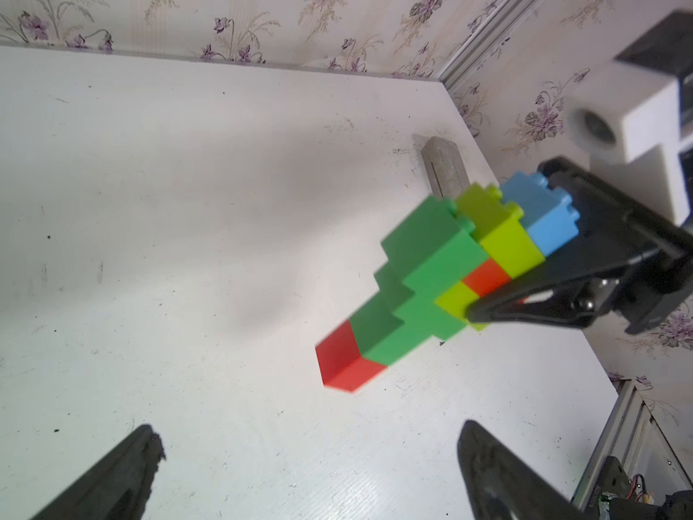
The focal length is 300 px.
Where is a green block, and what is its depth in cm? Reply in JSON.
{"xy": [388, 339], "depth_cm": 19.4}
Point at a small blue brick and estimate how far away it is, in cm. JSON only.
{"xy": [550, 216], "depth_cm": 14.9}
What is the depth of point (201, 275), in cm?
29.6
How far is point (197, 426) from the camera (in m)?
0.25
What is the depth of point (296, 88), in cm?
45.2
